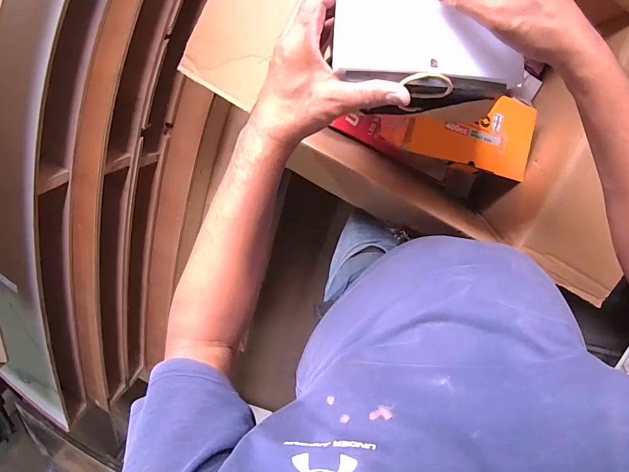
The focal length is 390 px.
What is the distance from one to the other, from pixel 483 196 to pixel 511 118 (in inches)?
9.11

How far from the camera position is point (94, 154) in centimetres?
53.2

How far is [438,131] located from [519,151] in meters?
0.151

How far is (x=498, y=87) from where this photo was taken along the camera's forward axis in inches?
11.14

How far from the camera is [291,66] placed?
29.1 centimetres

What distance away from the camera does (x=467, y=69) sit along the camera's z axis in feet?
0.904

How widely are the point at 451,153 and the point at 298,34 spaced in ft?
1.065

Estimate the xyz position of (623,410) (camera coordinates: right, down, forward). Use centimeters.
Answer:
(20.2, 12.4, 17.9)

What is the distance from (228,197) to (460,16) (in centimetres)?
25.1

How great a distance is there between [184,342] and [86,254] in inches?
15.47

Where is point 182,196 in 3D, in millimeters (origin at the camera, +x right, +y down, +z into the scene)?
(-276, -77, 766)

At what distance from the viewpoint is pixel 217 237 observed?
1.136 feet

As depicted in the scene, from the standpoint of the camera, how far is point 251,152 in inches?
12.87

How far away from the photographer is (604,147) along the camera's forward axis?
22.3 cm

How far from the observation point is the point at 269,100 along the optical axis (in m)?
0.314

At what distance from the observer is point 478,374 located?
24.5 cm

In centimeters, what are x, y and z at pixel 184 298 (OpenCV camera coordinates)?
(-12.8, 6.1, 35.9)
